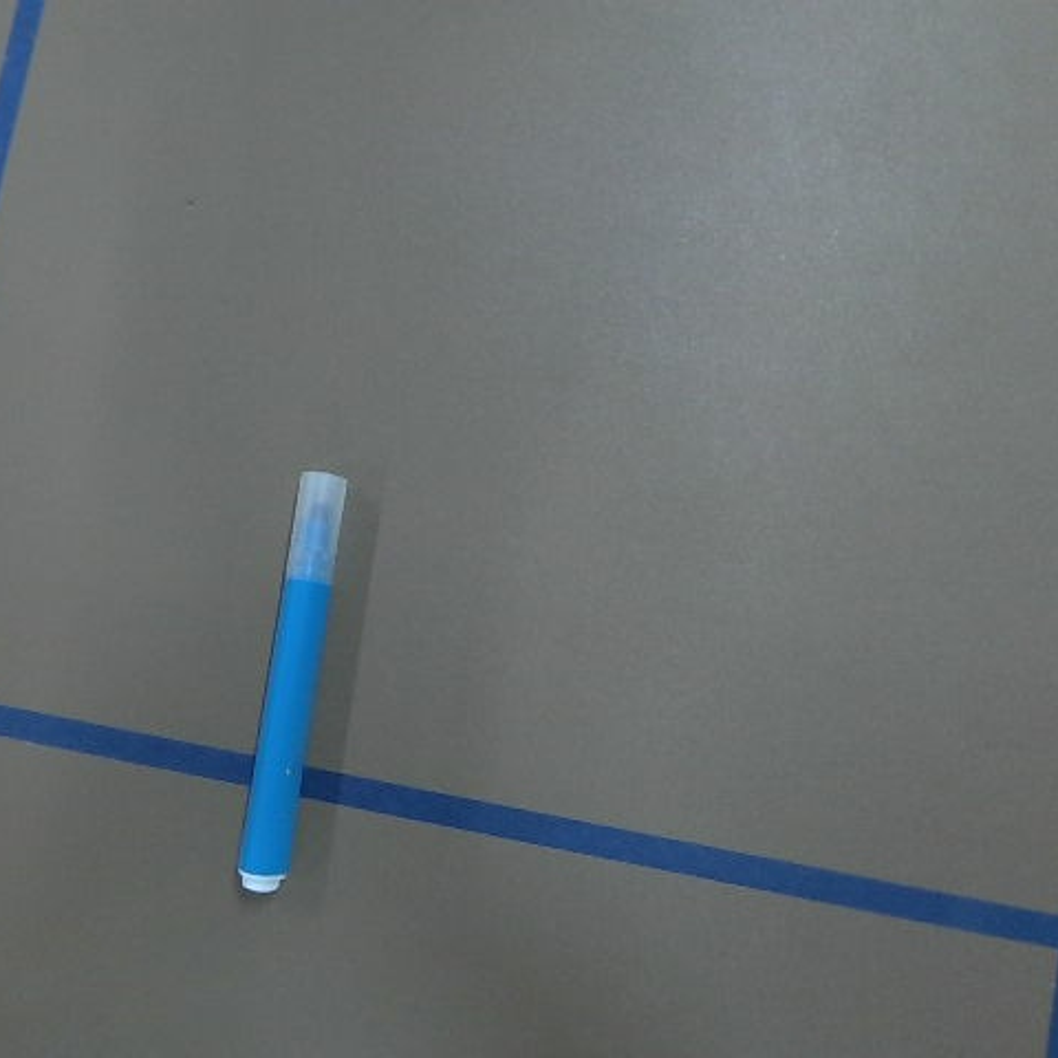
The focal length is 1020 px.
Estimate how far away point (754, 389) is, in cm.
33.7
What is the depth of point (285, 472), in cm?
34.4
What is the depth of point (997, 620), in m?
0.32
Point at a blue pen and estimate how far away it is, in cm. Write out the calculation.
Pixel: (272, 810)
Opposite edges: (260, 890), (325, 472)
Size in the image = √((325 - 260)² + (890 - 472)²) = 423 px
Real size ≈ 13.4 cm
Distance from the camera = focal length × real size / size in the image = 1020 × 13.4 / 423 = 32.3 cm
